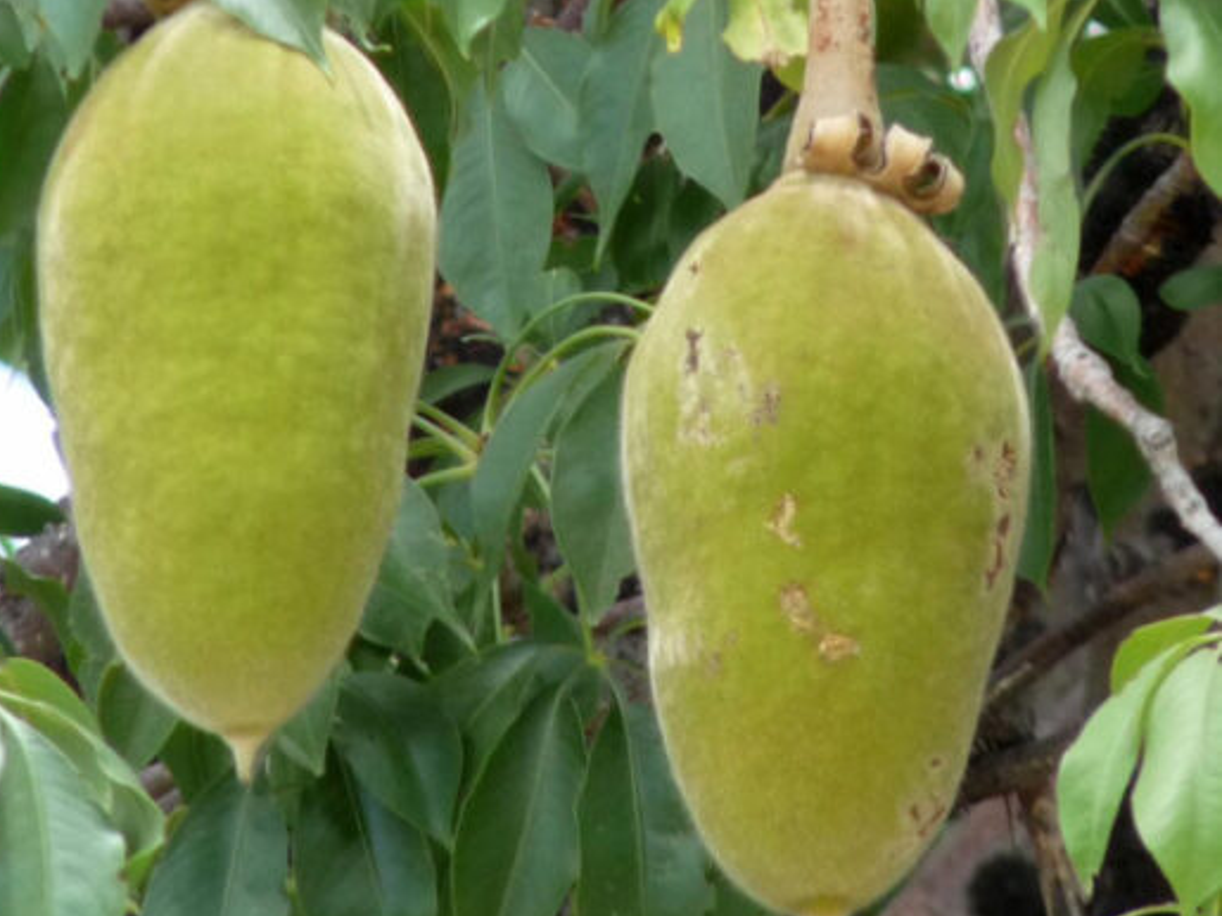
which of the green leaf @ column 1057, row 193 and the spot at pixel column 715, row 649 does the camera see from farther away -> the green leaf @ column 1057, row 193
The baobab fruit @ column 822, row 537 is how far from the camera? -> I'd estimate 98.9 cm.
What's the depth of the spot at pixel column 51, row 772 in this frame? -> It's roughly 119.6 cm from the lens.
How far from the camera would you say the spot at pixel column 1166, row 675 is? -> I'd estimate 120.7 cm.
Checking: how far is the spot at pixel column 1049, row 126 from my camera right now? -> It's roughly 118.2 cm from the lens.
The baobab fruit @ column 822, row 537 to the green leaf @ column 1057, row 193, how far? -> Around 21.6 cm.
